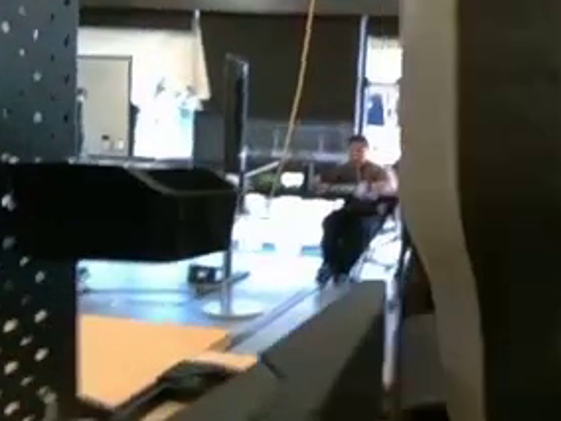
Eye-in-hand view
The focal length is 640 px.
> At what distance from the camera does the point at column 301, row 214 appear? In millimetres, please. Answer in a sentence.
Looking through the camera, the point at column 301, row 214 is about 5169 millimetres away.
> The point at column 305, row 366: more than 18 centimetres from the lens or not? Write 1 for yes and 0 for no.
0
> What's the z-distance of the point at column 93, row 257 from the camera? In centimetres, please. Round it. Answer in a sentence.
The camera is separated from the point at column 93, row 257 by 40 centimetres.
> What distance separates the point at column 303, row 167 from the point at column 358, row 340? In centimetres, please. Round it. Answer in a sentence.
The estimated distance from the point at column 358, row 340 to the point at column 303, row 167 is 480 centimetres.
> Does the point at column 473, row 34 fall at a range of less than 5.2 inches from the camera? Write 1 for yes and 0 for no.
1
